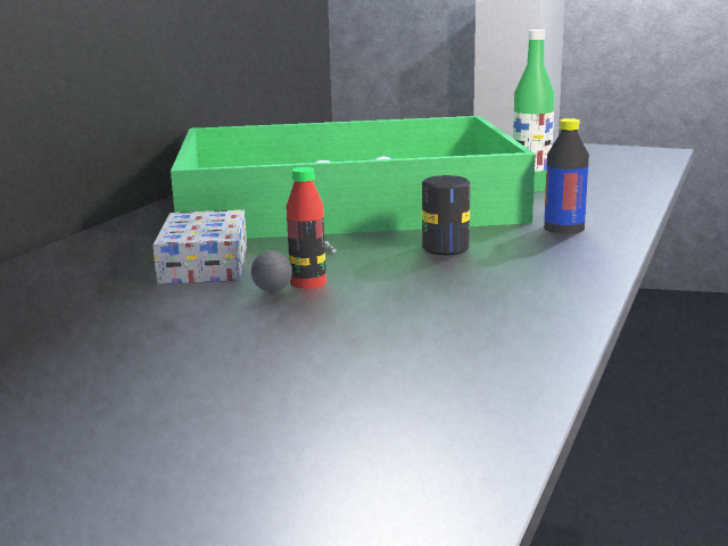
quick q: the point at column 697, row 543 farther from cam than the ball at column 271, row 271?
Yes.
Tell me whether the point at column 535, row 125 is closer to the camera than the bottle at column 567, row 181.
No.
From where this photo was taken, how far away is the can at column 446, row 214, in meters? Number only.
1.34
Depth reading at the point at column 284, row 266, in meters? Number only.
1.21
